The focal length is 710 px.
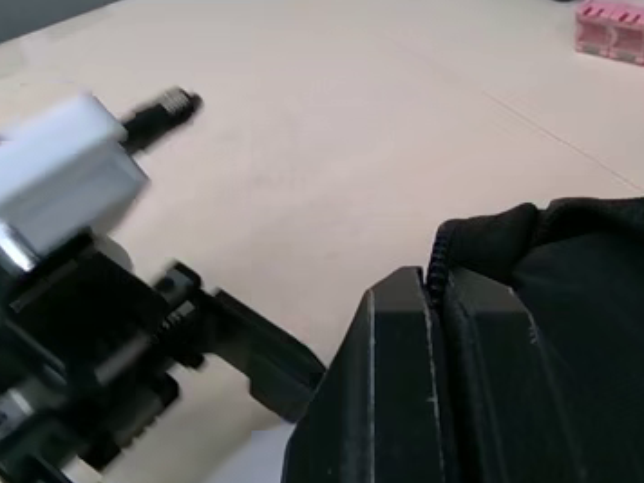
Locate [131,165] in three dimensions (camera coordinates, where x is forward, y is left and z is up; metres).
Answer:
(0.178, 0.047, 0.019)

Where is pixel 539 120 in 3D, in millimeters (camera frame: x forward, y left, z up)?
(411, -130, 72)

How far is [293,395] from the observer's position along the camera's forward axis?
0.23 meters

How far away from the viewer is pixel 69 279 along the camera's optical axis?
8.22 inches

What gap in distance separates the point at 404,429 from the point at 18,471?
6.30 inches

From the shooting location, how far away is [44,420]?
20.1cm

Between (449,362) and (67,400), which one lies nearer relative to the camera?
(449,362)

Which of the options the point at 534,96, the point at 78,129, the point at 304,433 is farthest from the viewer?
the point at 534,96

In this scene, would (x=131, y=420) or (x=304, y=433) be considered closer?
(x=304, y=433)

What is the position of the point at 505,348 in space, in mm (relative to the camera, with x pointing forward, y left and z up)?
(70, -18, -11)

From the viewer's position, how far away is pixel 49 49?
623 mm

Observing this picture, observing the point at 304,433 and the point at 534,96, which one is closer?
the point at 304,433

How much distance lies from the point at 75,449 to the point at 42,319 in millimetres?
39

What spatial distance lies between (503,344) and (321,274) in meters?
0.28

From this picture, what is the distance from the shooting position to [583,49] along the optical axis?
0.46 meters

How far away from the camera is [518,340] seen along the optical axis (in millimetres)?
71

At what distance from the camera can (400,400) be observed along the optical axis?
0.212ft

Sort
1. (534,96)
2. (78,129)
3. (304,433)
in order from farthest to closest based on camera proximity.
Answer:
1. (534,96)
2. (78,129)
3. (304,433)

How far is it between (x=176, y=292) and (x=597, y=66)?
0.34 m

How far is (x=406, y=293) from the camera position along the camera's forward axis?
3.20 inches

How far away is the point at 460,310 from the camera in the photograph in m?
0.08

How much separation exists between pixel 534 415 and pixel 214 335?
18.4cm
